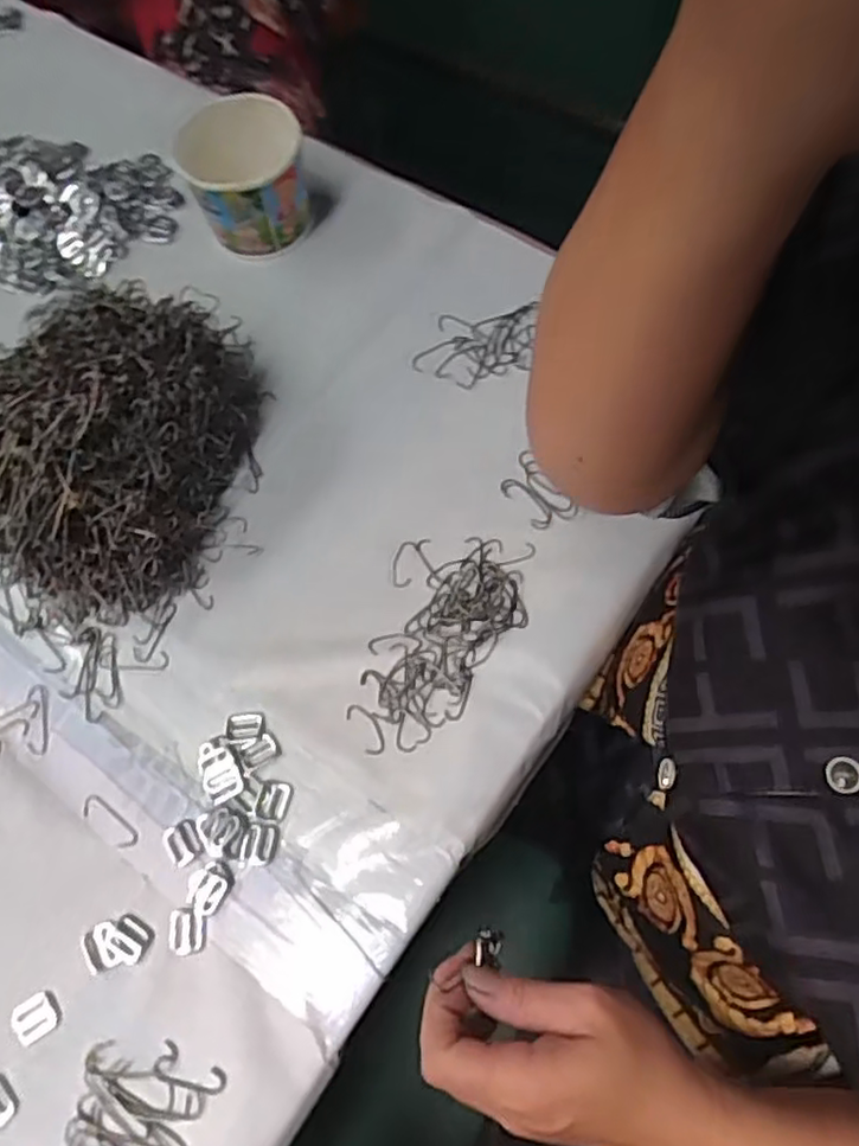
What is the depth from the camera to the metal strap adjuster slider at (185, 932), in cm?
41.3
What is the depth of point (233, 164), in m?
0.529
